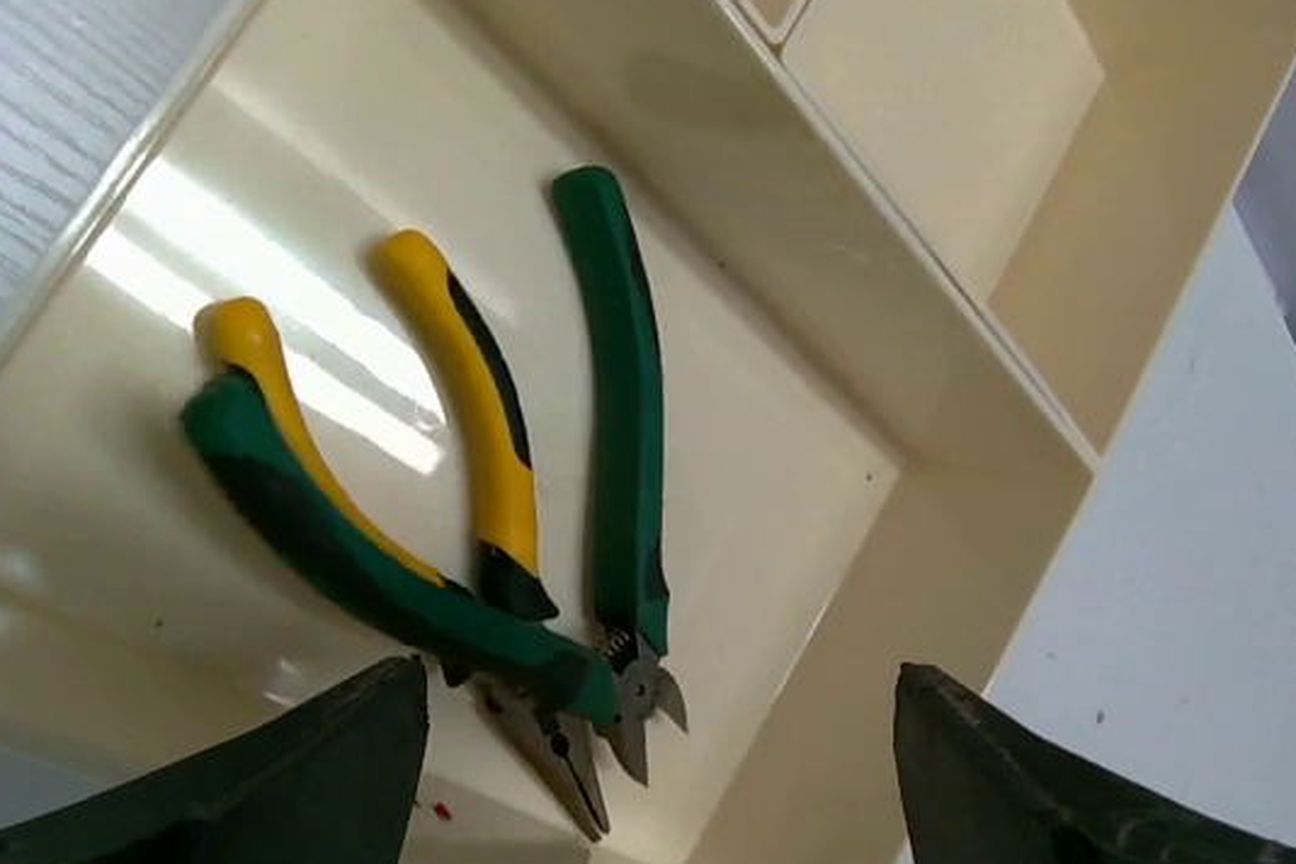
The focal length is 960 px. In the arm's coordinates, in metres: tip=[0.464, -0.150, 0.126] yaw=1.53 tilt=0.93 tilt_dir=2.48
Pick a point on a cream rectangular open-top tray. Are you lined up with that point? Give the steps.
Cream rectangular open-top tray: pixel (879, 472)
Spot straight below the gripper: (461, 608)
Offset right in the image ≈ 0.156 m
Offset up in the image ≈ 0.022 m
Image right, in the arm's axes = (cos(yaw), sin(yaw)) = (cos(1.53), sin(1.53)) = (0.041, 0.999)
Image up, in the arm's axes = (-sin(yaw), cos(yaw)) = (-0.999, 0.041)
Move = offset right · image right + offset up · image up = 0.156 · (0.041, 0.999) + 0.022 · (-0.999, 0.041) = (-0.016, 0.157) m
Target = tip + move = (0.464, -0.150) + (-0.016, 0.157) = (0.448, 0.007) m
Distance to move = √((-0.016)² + 0.157²) = 0.158 m
Lined up (within 0.02 m)? 0.158 ≥ 0.02, so no
